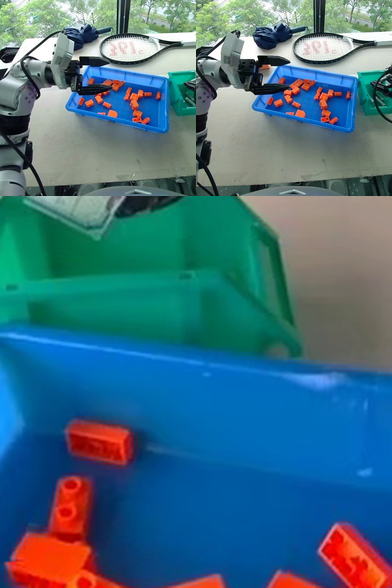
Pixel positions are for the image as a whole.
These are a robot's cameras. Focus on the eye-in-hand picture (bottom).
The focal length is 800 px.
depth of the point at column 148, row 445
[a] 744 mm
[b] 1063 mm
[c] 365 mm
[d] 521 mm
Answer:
c
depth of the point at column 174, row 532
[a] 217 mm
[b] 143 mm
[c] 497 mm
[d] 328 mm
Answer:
d
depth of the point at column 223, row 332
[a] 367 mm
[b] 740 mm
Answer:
a
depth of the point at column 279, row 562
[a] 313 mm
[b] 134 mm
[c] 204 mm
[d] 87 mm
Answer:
a
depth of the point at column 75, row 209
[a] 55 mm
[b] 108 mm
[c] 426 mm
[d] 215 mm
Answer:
c
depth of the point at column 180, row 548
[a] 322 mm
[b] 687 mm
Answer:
a
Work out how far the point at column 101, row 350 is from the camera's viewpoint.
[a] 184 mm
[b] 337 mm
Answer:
b
